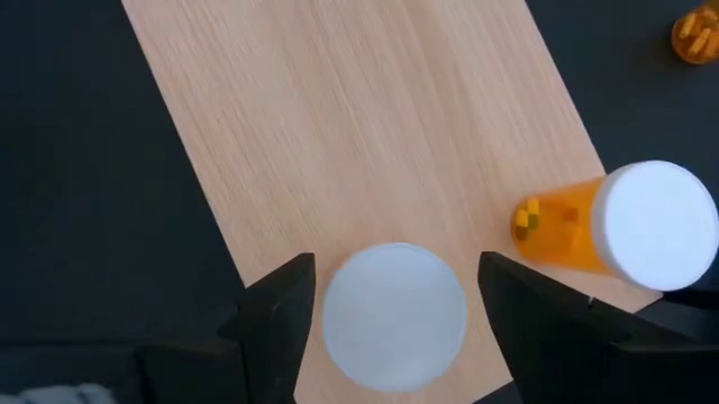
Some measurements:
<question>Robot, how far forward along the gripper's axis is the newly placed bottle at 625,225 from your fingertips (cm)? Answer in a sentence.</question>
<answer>Along the gripper's pointing direction, the newly placed bottle at 625,225 lies ahead of the fingertips by 1.6 cm.</answer>
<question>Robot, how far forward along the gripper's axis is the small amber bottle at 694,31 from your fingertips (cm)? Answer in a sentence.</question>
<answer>Along the gripper's pointing direction, the small amber bottle at 694,31 lies ahead of the fingertips by 18.1 cm.</answer>
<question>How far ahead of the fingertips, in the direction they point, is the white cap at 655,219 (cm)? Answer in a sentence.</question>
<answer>Depth-wise, along the approach, the white cap at 655,219 lies in front of the fingers by 1.8 cm.</answer>
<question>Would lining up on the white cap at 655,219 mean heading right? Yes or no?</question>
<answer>Yes</answer>
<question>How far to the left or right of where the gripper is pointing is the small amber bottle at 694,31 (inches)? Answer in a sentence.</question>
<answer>Lining my fingers up with the small amber bottle at 694,31 takes a sideways move of 8.7 in right.</answer>
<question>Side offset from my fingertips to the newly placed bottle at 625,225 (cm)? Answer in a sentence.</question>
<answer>Taken left-right from the claw, the newly placed bottle at 625,225 is located 7.9 cm right.</answer>
